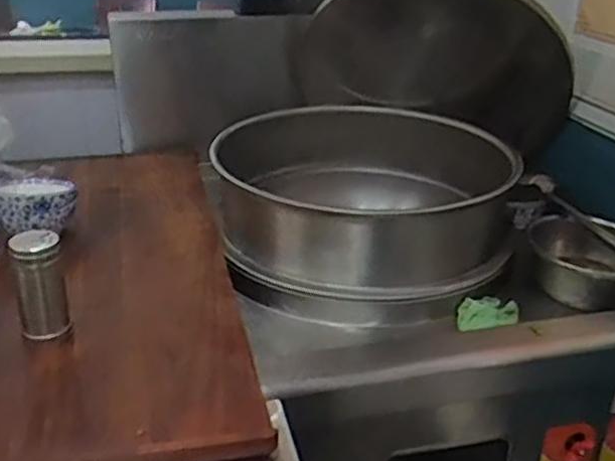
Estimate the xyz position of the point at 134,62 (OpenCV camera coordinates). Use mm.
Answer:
(-404, -391, 1599)

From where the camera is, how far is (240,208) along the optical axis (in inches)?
54.35

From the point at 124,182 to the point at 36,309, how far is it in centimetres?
55.6

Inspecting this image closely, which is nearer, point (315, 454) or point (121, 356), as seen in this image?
point (121, 356)

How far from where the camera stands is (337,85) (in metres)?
1.681

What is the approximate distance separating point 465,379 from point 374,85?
32.98 inches

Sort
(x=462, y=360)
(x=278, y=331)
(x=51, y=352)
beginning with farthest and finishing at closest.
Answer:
(x=278, y=331) > (x=462, y=360) > (x=51, y=352)

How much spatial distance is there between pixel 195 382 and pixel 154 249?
14.75 inches

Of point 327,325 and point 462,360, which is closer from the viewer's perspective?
point 462,360

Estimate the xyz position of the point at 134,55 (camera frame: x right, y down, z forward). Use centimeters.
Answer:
(-39.8, -40.2, 157.7)

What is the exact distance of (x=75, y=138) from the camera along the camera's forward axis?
174.4 cm

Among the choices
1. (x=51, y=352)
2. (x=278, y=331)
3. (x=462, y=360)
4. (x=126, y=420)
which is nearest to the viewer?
(x=126, y=420)

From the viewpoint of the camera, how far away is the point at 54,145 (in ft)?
5.798

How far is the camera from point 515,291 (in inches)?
49.59

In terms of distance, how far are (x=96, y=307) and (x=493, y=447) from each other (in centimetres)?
66.8

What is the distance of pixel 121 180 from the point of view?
1.428 m

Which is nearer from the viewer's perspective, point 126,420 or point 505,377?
point 126,420

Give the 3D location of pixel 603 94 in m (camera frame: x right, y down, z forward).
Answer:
(0.640, -0.295, 1.482)

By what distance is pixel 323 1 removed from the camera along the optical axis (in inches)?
61.00

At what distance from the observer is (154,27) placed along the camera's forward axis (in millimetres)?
1542

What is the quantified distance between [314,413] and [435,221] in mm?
369

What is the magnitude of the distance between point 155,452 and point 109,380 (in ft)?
0.466

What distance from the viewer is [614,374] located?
3.650 ft
